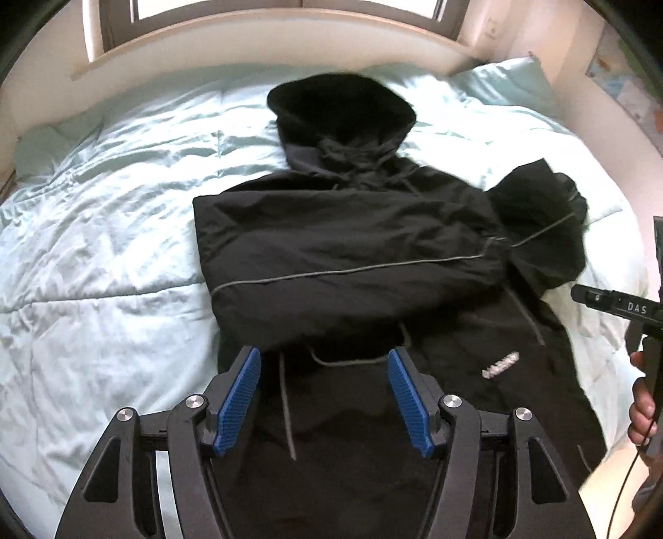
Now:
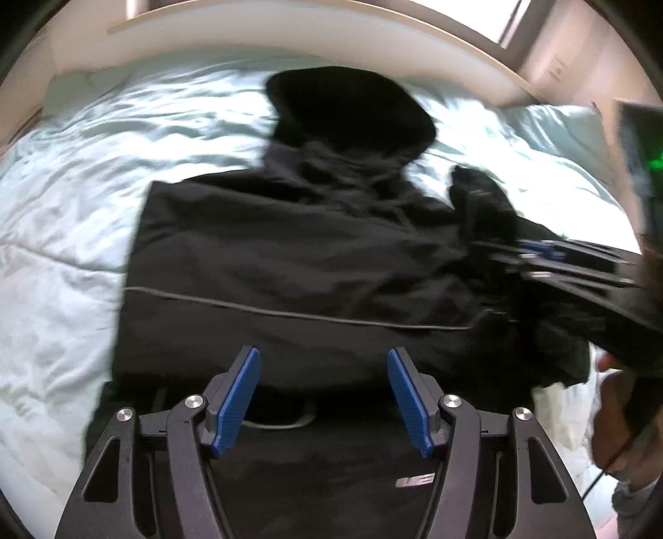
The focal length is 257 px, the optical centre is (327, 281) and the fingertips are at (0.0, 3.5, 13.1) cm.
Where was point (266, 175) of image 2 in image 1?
[302, 172]
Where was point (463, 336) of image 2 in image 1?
[482, 260]
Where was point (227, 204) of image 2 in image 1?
[284, 201]
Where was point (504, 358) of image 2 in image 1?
[519, 268]
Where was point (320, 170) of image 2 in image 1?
[340, 161]
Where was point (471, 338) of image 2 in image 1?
[488, 259]
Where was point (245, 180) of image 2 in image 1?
[285, 180]
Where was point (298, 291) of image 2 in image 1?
[366, 250]
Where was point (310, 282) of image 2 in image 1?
[370, 243]
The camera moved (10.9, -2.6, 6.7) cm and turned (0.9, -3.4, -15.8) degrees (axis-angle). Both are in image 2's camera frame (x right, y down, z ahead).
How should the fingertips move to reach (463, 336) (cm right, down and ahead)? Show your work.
In image 1: (482, 260)
Lens distortion: too large to triangulate
Estimated depth: about 26.6 cm
Right of the camera: about 15.8 cm
Down from the camera: about 6.5 cm
Offset = (right, down, depth) - fingertips = (15.8, 6.5, 26.6) - (0.0, 3.5, 13.1) = (15.8, 3.0, 13.5) cm
Would closing now pinch that exact spot? no
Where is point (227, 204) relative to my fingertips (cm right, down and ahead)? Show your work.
In image 1: (284, 201)
Lens distortion: too large to triangulate
Estimated depth: about 27.8 cm
Right of the camera: about -11.8 cm
Down from the camera: about -9.0 cm
Offset = (right, down, depth) - fingertips = (-11.8, -9.0, 27.8) - (0.0, 3.5, 13.1) = (-11.8, -12.5, 14.7) cm
Would closing now pinch that exact spot? no
